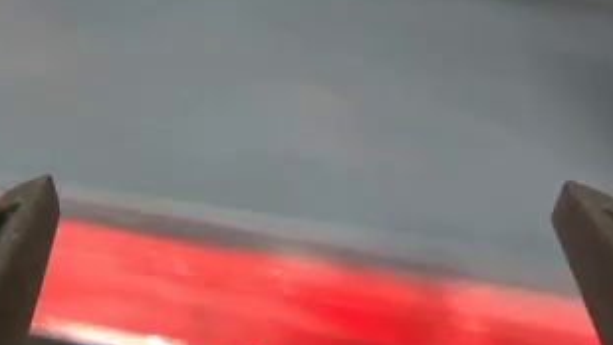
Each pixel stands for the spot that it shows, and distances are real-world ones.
The Euclidean distance from the spot at <528, 90> to the spot at <252, 193> measures 10.5 cm.
Measured from the camera, the spot at <252, 193> is 19.2 cm away.
The distance between the lens and the spot at <213, 252> is 18.6 cm.
When the spot at <50, 153> and the spot at <528, 90> are compared by camera distance, the farther is the spot at <528, 90>.
The z-distance from the camera to the spot at <231, 266> is 18.7 cm.
Seen from the camera, the spot at <203, 119> lies at a depth of 21.2 cm.
The spot at <280, 221> and the spot at <203, 119> are 4.8 cm apart.
From the spot at <50, 153> to the spot at <213, 252> it is 6.0 cm.
